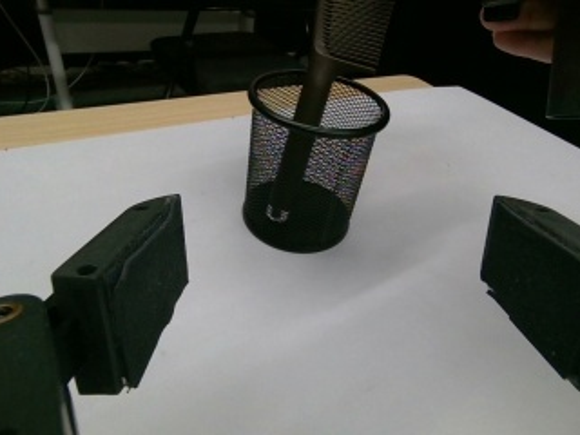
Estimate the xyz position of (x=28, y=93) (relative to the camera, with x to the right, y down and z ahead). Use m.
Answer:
(-1.071, -0.509, 1.657)

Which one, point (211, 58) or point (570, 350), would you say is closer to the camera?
point (570, 350)

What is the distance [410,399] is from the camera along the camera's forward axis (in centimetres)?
20.6

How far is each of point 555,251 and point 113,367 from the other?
0.291 ft

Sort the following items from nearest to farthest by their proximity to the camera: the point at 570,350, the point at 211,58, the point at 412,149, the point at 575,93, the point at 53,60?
the point at 570,350, the point at 575,93, the point at 412,149, the point at 211,58, the point at 53,60

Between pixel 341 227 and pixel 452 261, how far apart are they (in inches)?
3.56

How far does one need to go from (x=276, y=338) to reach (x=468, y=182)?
0.877 feet

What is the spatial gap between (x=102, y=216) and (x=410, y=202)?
0.247 meters

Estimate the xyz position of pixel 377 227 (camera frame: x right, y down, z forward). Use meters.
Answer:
(0.071, 0.008, 0.312)

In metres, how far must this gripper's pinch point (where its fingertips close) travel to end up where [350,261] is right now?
0.174

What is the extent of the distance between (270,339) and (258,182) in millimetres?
101

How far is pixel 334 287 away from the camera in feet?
0.850

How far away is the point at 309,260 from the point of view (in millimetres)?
275

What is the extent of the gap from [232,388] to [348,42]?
0.662ft

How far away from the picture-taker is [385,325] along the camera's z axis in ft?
0.790

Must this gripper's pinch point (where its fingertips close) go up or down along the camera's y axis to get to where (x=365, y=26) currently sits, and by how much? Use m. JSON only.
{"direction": "up", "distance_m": 0.112}

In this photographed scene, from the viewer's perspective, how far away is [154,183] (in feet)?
1.039

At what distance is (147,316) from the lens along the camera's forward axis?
3.31 inches

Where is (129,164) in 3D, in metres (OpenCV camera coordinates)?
(-0.132, -0.044, 0.332)

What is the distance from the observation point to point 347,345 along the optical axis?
22.7 cm

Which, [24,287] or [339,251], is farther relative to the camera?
[339,251]

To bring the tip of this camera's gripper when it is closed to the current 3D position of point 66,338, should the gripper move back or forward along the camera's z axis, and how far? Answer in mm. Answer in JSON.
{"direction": "back", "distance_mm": 42}

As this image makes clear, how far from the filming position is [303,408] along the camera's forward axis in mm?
196

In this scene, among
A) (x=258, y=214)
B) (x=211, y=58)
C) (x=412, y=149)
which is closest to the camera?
(x=258, y=214)

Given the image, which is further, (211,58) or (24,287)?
(211,58)

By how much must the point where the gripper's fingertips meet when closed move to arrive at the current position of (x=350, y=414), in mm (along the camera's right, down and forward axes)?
(15, 97, 86)

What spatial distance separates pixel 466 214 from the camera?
343mm
